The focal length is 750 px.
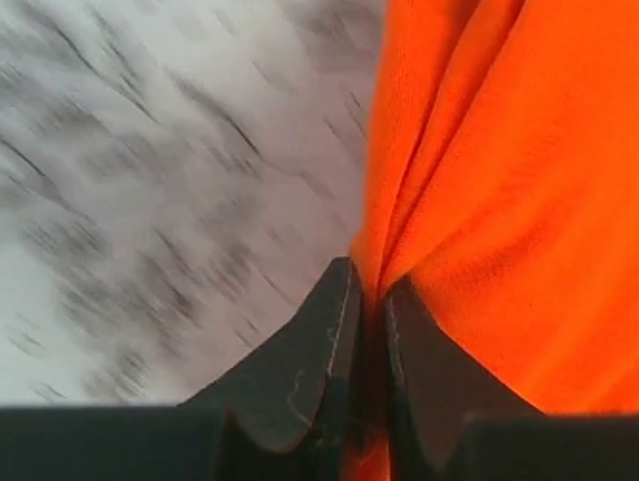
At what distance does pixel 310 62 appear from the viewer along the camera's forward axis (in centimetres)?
18.9

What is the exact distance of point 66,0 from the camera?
0.580 feet

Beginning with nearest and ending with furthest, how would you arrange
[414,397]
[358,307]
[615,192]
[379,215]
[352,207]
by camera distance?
1. [414,397]
2. [358,307]
3. [379,215]
4. [615,192]
5. [352,207]

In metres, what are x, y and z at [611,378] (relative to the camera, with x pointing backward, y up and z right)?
(-0.193, -0.036, 0.076)

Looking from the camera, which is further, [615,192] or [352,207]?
[352,207]

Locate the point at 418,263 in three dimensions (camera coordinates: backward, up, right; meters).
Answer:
(-0.149, -0.004, 0.020)

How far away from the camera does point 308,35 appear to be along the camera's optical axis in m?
0.187

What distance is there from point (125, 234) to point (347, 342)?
0.107 metres

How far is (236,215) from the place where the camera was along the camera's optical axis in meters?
0.198

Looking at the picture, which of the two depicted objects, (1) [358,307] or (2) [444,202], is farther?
(2) [444,202]

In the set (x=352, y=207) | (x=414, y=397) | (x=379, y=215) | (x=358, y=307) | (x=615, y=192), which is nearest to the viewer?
(x=414, y=397)

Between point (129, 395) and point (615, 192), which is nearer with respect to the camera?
point (615, 192)

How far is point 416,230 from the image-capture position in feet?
0.484

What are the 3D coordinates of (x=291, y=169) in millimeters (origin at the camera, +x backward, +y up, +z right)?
(-197, 19, -7)

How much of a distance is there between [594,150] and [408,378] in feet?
0.341

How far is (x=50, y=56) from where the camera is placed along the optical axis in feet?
0.591

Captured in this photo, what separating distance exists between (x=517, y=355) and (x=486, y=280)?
2.2 centimetres

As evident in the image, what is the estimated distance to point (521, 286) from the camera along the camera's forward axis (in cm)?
16.8

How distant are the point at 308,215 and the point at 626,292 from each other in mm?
85

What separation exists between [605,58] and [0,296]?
0.159 m

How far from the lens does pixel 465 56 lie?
15.3cm

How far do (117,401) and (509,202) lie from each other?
119mm

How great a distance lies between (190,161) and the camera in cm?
19.2
